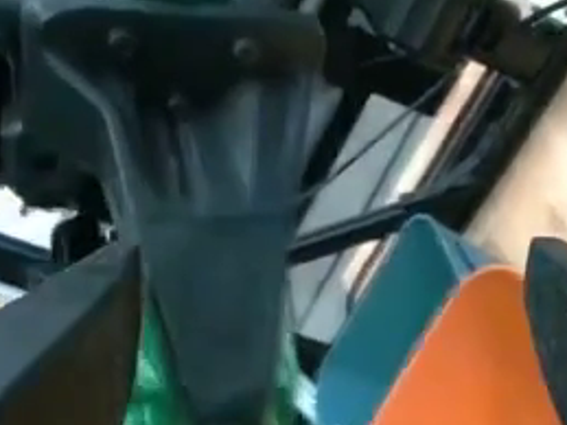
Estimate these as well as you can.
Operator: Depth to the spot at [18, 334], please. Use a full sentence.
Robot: From the viewpoint of this photo, the spot at [18, 334] is 75 mm away.
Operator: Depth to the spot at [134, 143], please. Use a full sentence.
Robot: From the viewpoint of this photo, the spot at [134, 143] is 125 mm away.
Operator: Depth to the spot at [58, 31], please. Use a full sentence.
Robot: From the viewpoint of this photo, the spot at [58, 31] is 127 mm away.
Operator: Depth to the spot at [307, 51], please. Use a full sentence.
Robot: From the viewpoint of this photo, the spot at [307, 51] is 141 mm away.
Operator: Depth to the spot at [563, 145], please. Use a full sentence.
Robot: From the viewpoint of this photo, the spot at [563, 145] is 554 mm away.
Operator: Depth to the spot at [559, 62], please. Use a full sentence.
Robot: From the viewpoint of this photo, the spot at [559, 62] is 573 mm away.
